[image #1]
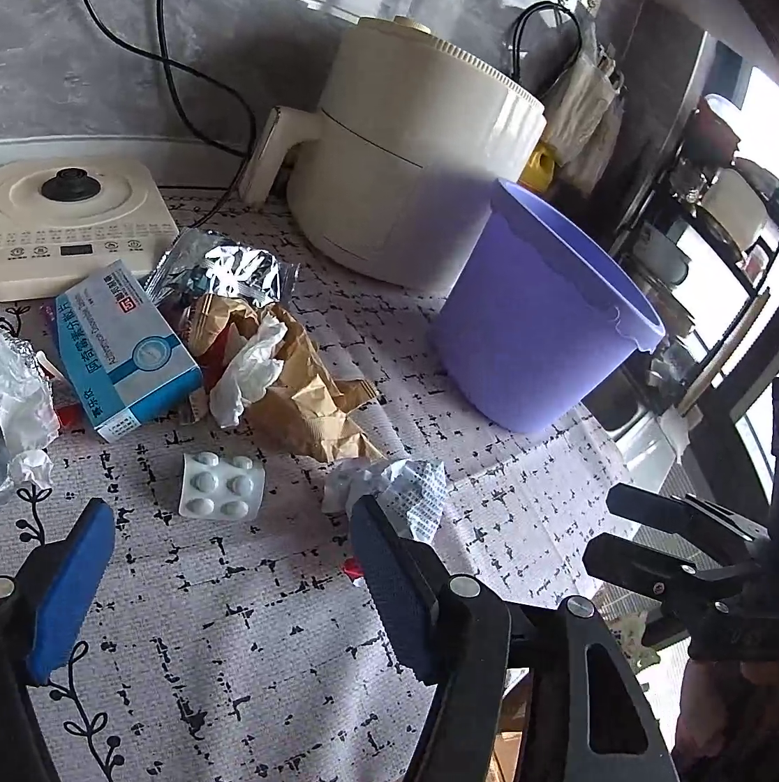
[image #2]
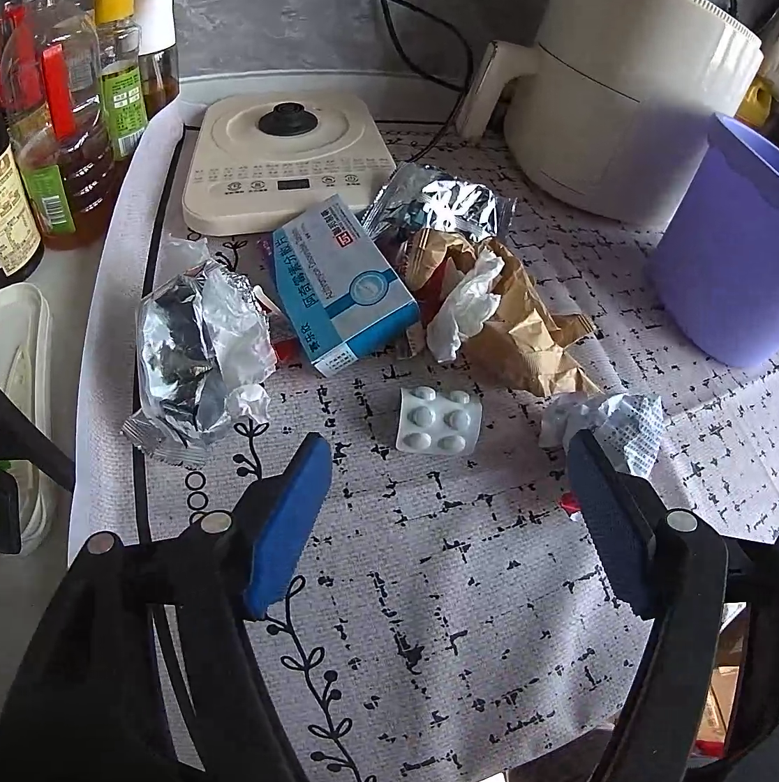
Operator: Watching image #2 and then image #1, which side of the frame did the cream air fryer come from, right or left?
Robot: right
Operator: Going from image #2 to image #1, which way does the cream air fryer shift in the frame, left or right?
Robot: left
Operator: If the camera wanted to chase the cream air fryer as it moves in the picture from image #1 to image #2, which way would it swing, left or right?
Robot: right
